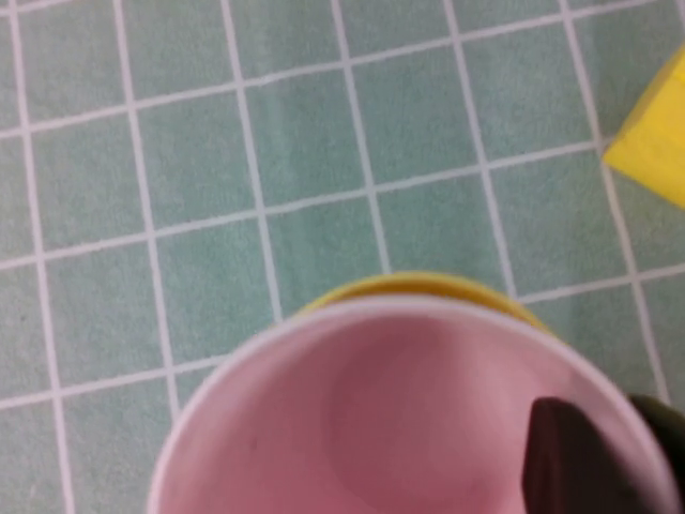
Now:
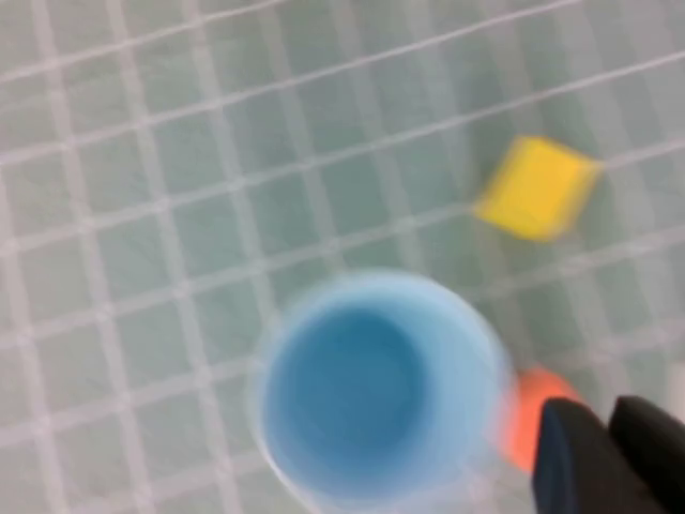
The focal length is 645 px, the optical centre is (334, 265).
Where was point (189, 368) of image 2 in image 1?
[158, 354]
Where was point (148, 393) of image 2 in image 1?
[95, 384]
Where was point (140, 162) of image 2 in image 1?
[119, 48]
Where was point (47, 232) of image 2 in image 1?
out of view
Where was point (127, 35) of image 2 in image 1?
out of view
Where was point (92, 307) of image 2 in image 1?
[31, 252]
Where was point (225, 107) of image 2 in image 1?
out of view
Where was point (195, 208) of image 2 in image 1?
[189, 120]
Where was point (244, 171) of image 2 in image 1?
[266, 71]
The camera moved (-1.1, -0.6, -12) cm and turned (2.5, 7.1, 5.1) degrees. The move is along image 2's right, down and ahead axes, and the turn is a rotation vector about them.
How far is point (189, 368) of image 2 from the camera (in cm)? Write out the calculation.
Same point in image 1: (158, 354)
Lens distortion: small
With the camera's turn undone = (158, 354) rotated by (-2.5, -7.1, -5.1) degrees = (78, 407)
Parallax in x = 78 - 189 = -111 px
Pixels from centre = 78 - 334 = -256 px
Depth = (focal length * move right - pixels from centre * move ahead) / parallax = (645 * (-1.1) - (-256) * (-12)) / (-111) = (-709.5 - 3072) / (-111) = -3781.5 / (-111) = 34.1 cm
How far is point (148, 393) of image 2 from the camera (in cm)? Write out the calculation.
Same point in image 1: (95, 384)
Lens distortion: small
With the camera's turn undone = (95, 384) rotated by (-2.5, -7.1, -5.1) degrees = (10, 447)
Parallax in x = 10 - 148 = -138 px
Pixels from centre = 10 - 334 = -324 px
Depth = (focal length * move right - pixels from centre * move ahead) / parallax = (645 * (-1.1) - (-324) * (-12)) / (-138) = (-709.5 - 3888) / (-138) = -4597.5 / (-138) = 33.3 cm
